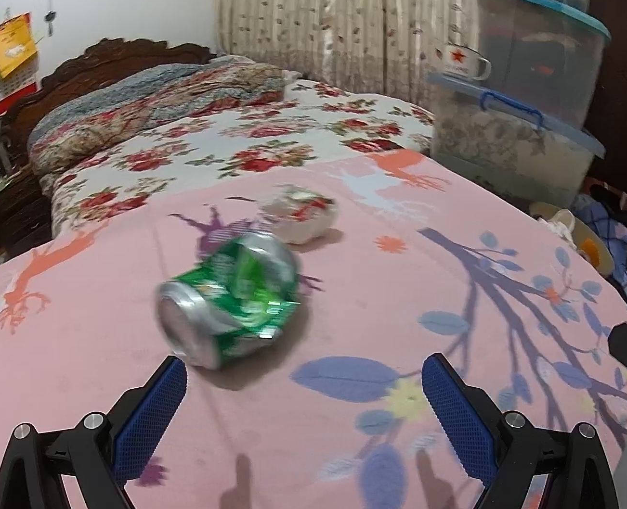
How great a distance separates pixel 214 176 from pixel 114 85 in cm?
159.9

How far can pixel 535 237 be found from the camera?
344mm

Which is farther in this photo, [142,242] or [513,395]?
[142,242]

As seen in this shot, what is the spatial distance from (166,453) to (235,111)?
1.386 metres

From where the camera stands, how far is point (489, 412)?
67 millimetres

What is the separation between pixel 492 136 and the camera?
1.846ft

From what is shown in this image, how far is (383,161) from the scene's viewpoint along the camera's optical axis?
53.8 cm

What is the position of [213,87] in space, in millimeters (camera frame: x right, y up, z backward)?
(-503, 872, -1291)

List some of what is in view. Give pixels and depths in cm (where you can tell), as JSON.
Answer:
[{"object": "pink blanket", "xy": [411, 264], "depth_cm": 28.5}, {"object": "tan basket", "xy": [605, 257]}, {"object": "crushed green can", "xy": [230, 300], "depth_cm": 20.7}]

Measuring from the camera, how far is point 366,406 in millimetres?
169

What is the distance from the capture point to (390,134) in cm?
90.6

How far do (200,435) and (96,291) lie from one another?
0.194 metres

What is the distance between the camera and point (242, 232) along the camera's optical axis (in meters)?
0.325

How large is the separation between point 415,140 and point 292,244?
0.785 meters

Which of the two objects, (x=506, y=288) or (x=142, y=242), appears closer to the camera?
(x=506, y=288)

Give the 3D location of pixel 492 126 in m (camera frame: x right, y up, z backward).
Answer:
(0.414, 0.305, -0.549)

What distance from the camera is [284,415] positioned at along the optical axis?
0.533 feet

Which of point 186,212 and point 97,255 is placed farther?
point 186,212
